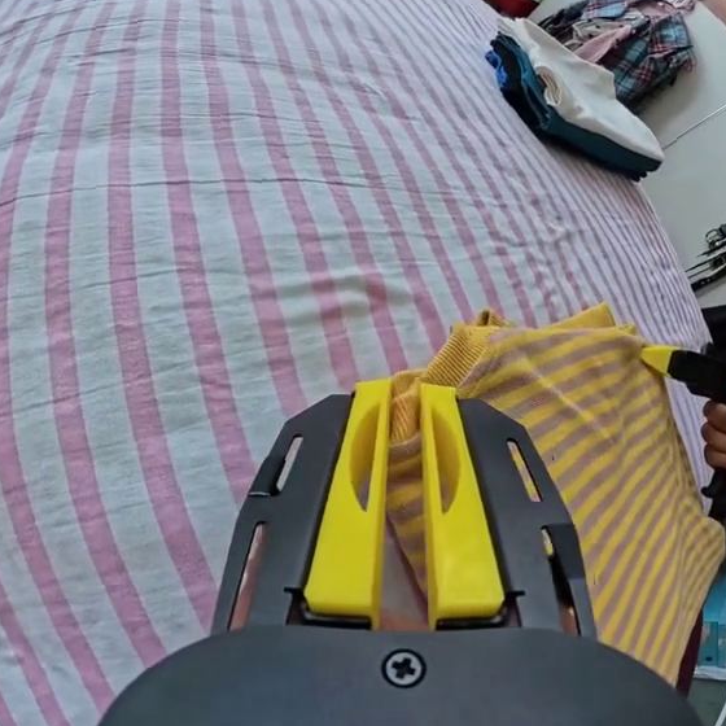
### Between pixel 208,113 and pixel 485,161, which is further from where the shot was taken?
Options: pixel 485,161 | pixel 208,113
pixel 485,161

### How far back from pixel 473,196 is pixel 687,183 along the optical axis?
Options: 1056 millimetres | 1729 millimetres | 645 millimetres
645 millimetres

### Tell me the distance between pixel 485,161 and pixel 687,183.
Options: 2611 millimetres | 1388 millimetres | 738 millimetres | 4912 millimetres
1388 millimetres

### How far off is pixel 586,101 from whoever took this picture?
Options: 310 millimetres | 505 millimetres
505 millimetres

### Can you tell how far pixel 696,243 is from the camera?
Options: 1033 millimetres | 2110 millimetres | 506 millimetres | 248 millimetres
1033 millimetres

